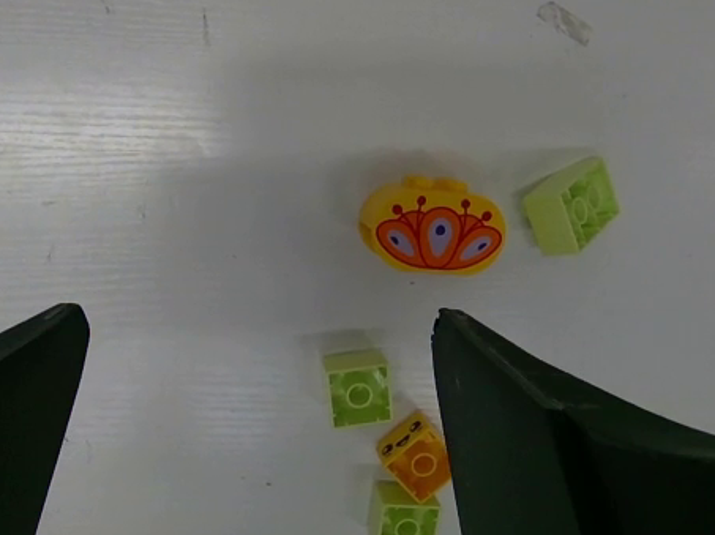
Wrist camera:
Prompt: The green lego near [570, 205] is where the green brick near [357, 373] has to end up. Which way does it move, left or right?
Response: right

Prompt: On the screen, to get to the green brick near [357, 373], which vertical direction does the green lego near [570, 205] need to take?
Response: down

